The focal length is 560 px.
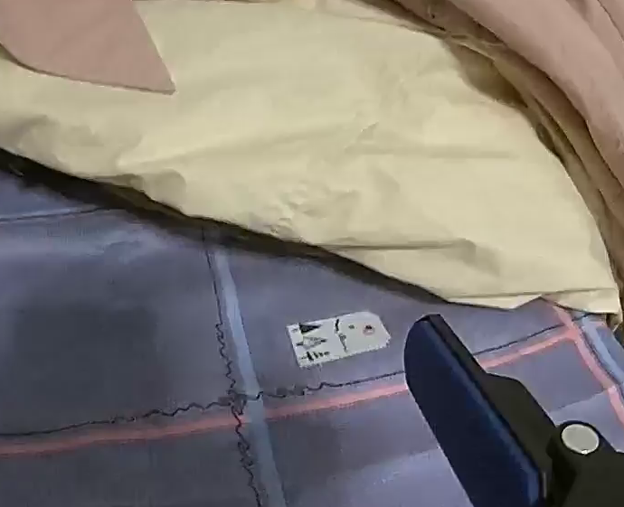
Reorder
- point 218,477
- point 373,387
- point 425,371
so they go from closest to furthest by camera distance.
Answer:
point 425,371
point 218,477
point 373,387

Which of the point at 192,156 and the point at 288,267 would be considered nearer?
the point at 192,156

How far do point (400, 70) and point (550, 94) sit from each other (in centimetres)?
9.2

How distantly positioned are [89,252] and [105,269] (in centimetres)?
1.6

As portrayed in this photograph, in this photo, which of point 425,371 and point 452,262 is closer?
point 425,371

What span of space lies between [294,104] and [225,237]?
9.7 cm

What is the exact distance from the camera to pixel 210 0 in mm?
284

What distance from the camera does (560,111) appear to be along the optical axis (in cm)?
29.6

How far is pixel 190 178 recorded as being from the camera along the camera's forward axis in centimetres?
25.3

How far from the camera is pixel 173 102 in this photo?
10.37 inches

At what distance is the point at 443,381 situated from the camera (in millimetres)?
104

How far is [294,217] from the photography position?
0.262m

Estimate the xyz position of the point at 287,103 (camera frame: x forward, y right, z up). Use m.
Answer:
(0.270, -0.011, 0.073)

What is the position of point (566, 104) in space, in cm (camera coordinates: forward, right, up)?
(29.5, 15.2, 7.9)

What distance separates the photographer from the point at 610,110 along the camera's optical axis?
0.288 metres

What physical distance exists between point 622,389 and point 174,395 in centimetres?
24.5

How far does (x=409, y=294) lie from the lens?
1.043 feet
